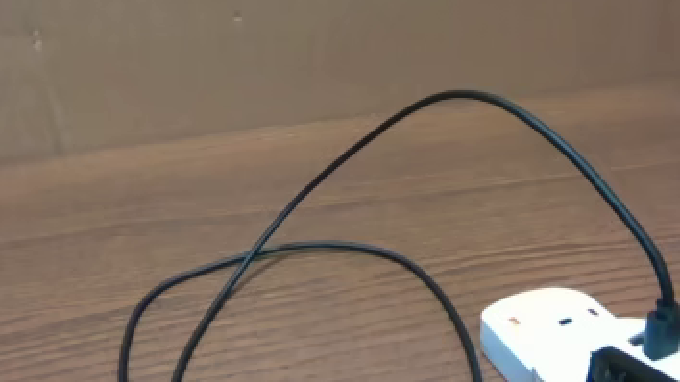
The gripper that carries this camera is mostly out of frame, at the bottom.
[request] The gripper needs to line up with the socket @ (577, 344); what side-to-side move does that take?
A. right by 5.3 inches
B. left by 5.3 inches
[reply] A. right by 5.3 inches
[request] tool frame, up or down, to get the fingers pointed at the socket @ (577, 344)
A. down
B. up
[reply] A. down
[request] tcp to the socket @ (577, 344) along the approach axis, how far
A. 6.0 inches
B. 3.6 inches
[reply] A. 6.0 inches
